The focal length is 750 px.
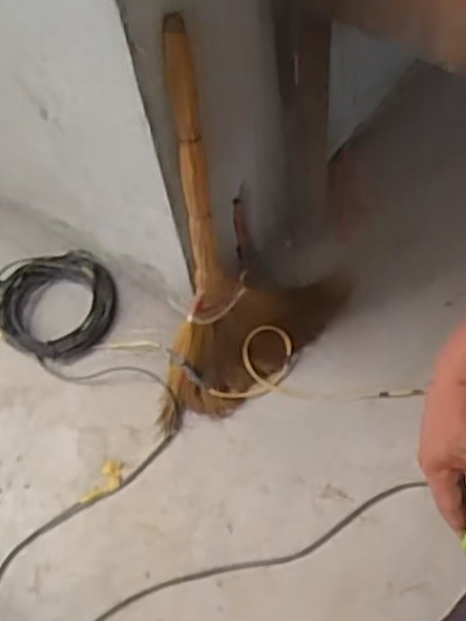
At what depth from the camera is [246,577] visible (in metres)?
1.220

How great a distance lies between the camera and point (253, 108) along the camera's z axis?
119.7cm

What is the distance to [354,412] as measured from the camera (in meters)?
1.353

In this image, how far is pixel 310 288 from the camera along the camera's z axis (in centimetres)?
142.8

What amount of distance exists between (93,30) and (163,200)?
0.280 meters

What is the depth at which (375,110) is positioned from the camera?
1.602 m

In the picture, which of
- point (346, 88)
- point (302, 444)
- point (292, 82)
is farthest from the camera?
point (346, 88)

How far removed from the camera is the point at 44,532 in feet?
4.185

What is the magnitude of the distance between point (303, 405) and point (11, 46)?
742 millimetres

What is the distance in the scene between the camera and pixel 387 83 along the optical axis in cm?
157.1

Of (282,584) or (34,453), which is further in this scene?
(34,453)

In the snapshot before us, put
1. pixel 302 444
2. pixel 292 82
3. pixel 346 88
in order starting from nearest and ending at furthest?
pixel 292 82
pixel 302 444
pixel 346 88

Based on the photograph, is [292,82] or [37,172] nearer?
[292,82]

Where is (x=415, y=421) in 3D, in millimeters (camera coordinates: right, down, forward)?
(332, 204, 1334)

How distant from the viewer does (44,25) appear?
3.380 ft

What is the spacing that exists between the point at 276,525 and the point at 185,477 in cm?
18.3

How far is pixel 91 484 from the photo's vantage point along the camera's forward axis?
51.40 inches

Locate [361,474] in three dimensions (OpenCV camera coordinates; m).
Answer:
(0.229, 0.292, 1.295)

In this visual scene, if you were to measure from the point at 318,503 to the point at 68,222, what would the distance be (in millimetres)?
716

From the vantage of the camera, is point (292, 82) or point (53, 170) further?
point (53, 170)

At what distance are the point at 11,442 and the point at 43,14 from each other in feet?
2.423

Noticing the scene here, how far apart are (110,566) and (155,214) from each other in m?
0.595

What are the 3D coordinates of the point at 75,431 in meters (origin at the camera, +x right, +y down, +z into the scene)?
(-0.292, 0.226, 1.379)
